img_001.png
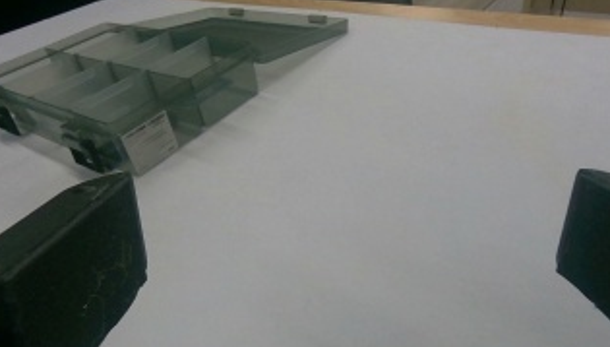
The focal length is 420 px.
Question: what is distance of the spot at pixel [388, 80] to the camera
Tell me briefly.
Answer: Roughly 33.5 centimeters.

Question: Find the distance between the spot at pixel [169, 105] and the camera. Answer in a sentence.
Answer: I'd say 27.7 centimeters.

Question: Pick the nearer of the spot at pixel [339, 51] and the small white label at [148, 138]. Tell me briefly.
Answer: The small white label at [148, 138], it seems.

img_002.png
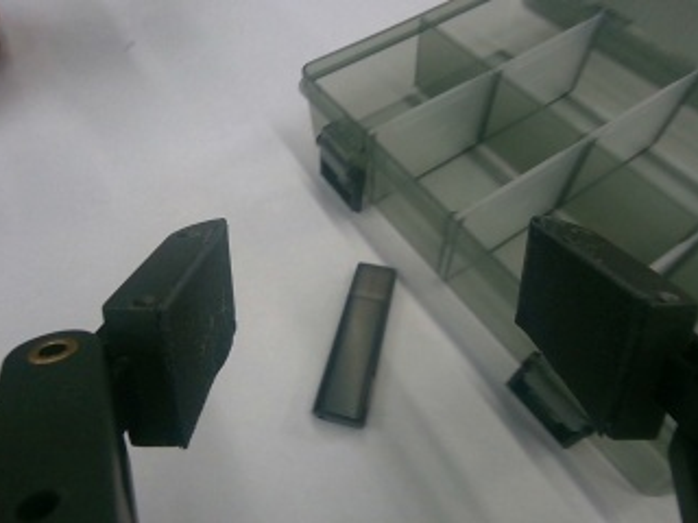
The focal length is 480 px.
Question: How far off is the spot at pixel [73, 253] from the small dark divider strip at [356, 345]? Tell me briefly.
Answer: Around 13.0 centimeters.

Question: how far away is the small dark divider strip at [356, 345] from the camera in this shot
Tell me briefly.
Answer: About 16.7 centimeters.

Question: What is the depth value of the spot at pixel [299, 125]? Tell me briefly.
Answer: 23.8 centimeters, roughly.

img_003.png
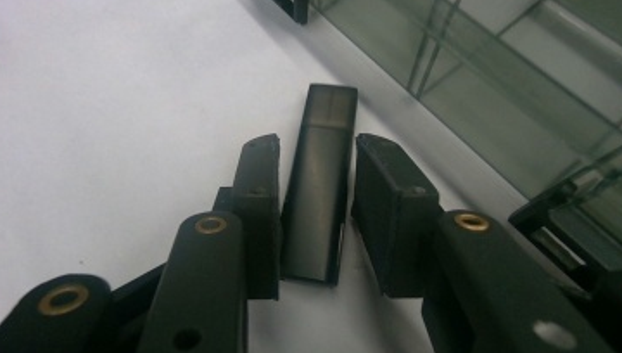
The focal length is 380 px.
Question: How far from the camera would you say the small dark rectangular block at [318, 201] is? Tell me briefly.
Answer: Roughly 9.7 centimeters.

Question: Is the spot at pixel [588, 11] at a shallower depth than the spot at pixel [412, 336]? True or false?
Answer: False.

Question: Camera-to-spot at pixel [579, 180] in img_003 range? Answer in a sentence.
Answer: The depth is 8.2 centimeters.

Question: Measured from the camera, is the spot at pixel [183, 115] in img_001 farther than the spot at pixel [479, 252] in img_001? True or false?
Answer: True.

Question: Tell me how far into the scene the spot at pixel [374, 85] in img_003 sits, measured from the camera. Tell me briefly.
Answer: Estimated at 12.7 centimeters.

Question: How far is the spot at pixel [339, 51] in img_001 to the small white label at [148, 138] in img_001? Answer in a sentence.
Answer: My estimate is 20.4 centimeters.

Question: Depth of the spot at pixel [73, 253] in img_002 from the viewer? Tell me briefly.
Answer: Around 20.1 centimeters.

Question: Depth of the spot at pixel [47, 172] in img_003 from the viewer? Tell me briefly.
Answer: 12.0 centimeters, roughly.

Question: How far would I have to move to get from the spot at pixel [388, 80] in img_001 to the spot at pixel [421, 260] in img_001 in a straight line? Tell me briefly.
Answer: About 18.7 centimeters apart.

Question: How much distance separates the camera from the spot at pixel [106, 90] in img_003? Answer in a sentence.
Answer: It's roughly 13.0 centimeters from the lens.

